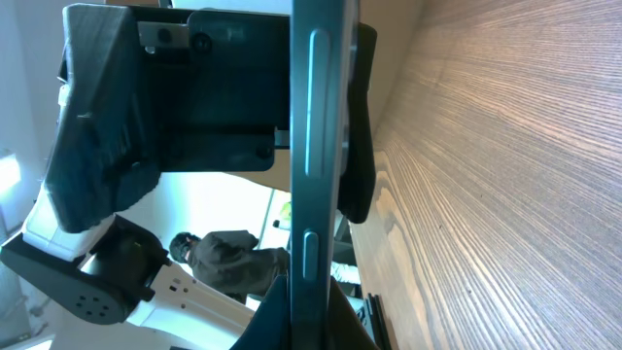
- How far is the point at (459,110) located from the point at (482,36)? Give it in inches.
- approx. 4.1 inches
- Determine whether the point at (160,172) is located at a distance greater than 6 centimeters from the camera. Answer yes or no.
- yes
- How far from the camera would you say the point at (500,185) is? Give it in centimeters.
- approx. 32.6 centimeters
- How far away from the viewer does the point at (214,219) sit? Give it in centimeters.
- approx. 299.7 centimeters
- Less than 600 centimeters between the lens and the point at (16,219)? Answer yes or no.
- yes
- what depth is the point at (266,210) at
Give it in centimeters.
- approx. 291.3 centimeters
